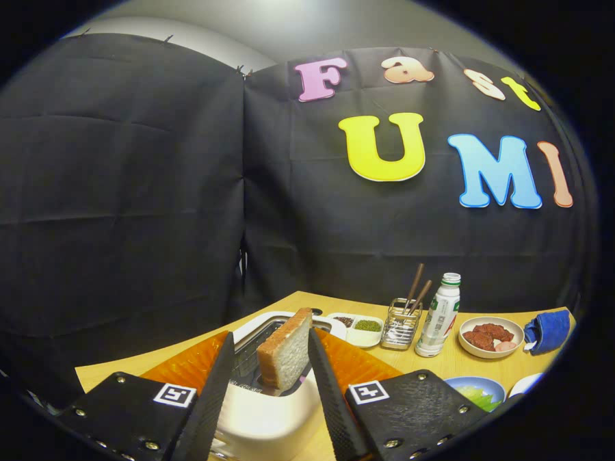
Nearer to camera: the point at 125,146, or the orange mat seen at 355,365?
The orange mat seen at 355,365.
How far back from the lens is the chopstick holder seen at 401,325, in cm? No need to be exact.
Roughly 43 cm.
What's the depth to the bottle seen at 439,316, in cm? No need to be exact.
Roughly 35 cm.
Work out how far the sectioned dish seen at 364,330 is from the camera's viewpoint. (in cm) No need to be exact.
Roughly 51 cm.
